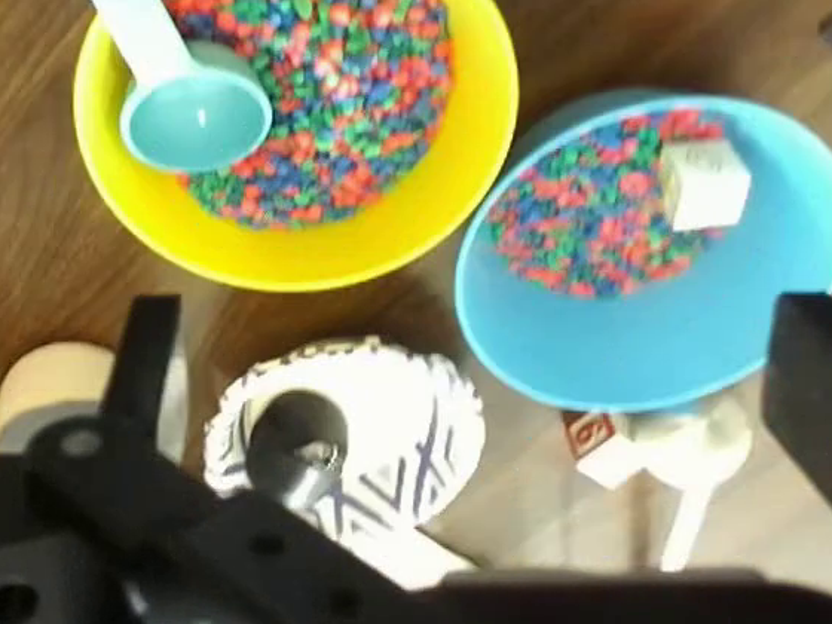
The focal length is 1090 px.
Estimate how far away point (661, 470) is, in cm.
59.0
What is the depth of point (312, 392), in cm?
58.6
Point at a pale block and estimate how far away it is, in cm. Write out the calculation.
Location: (703, 170)
Opposite edges: (701, 140), (711, 227)
Size in pixels = √((711 - 701)² + (227 - 140)²) = 88 px
Physical size ≈ 4.0 cm
Depth = focal length · physical size / size in pixels = 1090 · 4.0 / 88 = 49.5 cm
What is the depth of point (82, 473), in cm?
11.0
